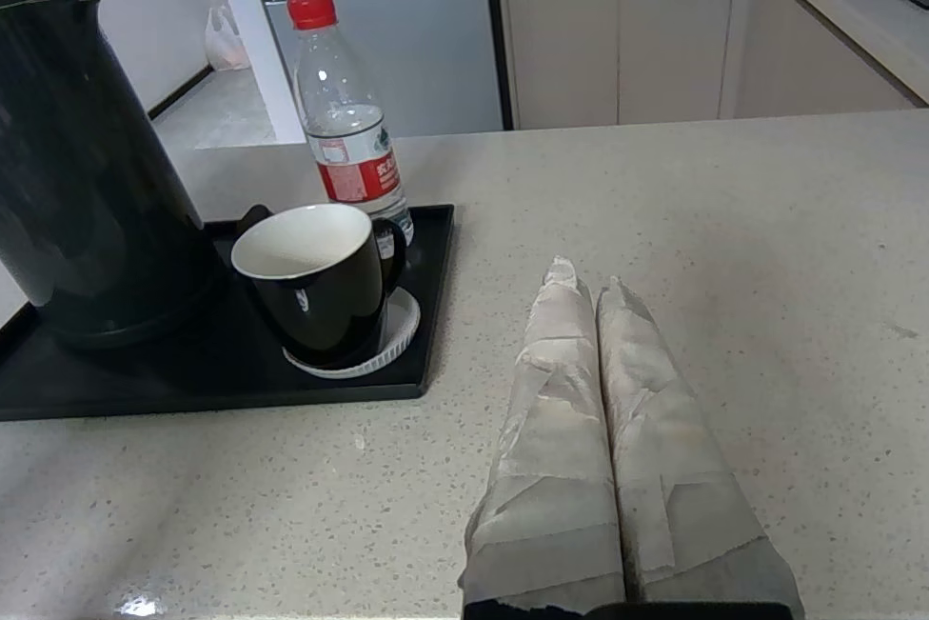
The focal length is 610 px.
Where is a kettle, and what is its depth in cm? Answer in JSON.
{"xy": [49, 160], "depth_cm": 39.4}
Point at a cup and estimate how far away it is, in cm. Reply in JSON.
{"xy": [320, 277], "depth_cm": 37.8}
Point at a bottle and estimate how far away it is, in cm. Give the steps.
Pixel: (341, 112)
Endpoints: (306, 133), (382, 113)
Apparent span = sqrt((382 - 306)^2 + (133 - 113)^2) = 79 px
Real span: about 6.3 cm
Distance from the camera = focal length * real span / apparent span = 610 * 6.3 / 79 = 48.6 cm
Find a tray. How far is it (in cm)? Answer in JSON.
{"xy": [214, 368], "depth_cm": 45.4}
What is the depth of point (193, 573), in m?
0.340
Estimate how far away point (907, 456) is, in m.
0.372
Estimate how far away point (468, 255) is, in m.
0.540
